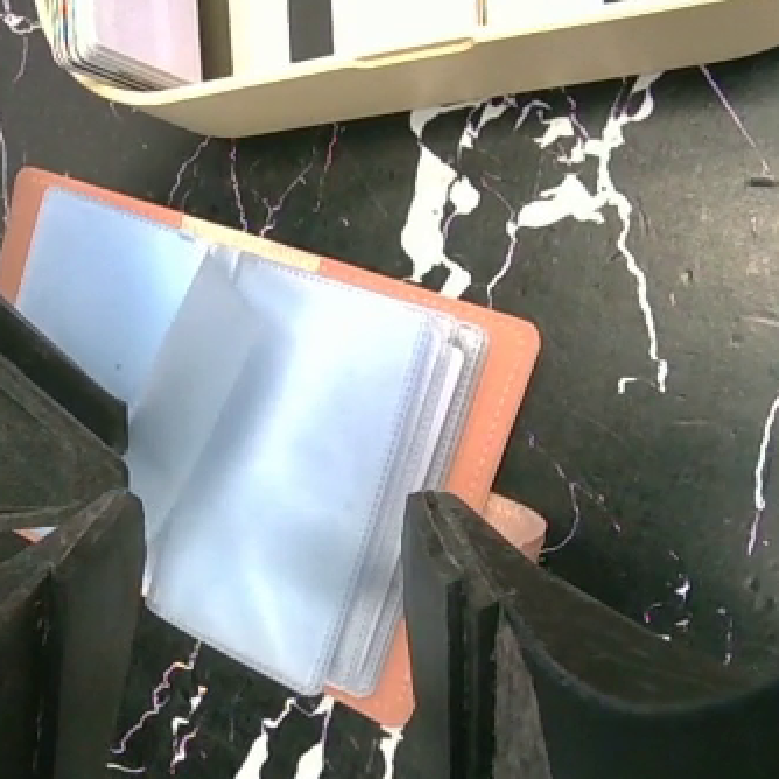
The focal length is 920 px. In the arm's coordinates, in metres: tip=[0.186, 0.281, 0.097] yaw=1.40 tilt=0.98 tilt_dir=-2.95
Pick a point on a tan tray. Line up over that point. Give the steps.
Tan tray: pixel (742, 17)
Spot straight below the gripper: (440, 476)
Gap right in the picture ≈ 0.068 m
Gap up in the picture ≈ 0.087 m
Picture right, in the arm's axes = (cos(yaw), sin(yaw)) = (cos(1.40), sin(1.40)) = (0.170, 0.985)
Picture up, in the arm's axes = (-sin(yaw), cos(yaw)) = (-0.985, 0.170)
Move = gap right * picture right + gap up * picture up = 0.068 * (0.170, 0.985) + 0.087 * (-0.985, 0.170) = (-0.074, 0.082) m
New position = tip + move = (0.186, 0.281) + (-0.074, 0.082) = (0.112, 0.363) m
Distance to move = sqrt((-0.074)^2 + 0.082^2) = 0.110 m
Lined up before the move (within 0.02 m)? 0.110 >= 0.02, so no
